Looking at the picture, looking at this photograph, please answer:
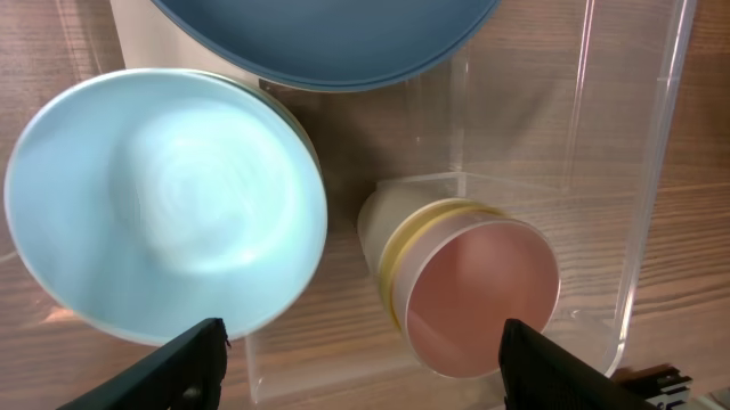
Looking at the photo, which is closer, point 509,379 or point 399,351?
point 509,379

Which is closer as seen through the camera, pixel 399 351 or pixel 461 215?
pixel 461 215

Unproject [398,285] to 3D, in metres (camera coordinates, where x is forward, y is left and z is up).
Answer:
(0.165, -0.015, -0.035)

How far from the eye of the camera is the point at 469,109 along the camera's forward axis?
10.79 inches

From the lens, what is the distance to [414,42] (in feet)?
0.633

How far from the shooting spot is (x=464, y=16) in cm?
18.8

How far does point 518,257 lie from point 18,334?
11.82 inches

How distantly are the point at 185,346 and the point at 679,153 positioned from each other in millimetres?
434

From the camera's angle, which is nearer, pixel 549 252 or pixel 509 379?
pixel 509 379

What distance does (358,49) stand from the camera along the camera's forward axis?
197 mm

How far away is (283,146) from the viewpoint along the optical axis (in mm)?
194

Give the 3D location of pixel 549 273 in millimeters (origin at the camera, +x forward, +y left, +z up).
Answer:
(175, -87, -32)

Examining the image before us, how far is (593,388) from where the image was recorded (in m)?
0.060

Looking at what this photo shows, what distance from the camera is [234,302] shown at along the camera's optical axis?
0.196 meters

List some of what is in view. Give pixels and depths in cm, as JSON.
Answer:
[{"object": "container wall", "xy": [639, 171], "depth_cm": 33.7}, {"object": "pink cup", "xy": [479, 289], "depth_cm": 17.0}, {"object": "light blue bowl", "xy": [160, 205], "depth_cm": 20.6}]

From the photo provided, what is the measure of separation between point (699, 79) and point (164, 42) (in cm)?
43.0

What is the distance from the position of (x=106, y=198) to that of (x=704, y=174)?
0.500 meters

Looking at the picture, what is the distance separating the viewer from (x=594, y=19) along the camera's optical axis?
0.283 meters
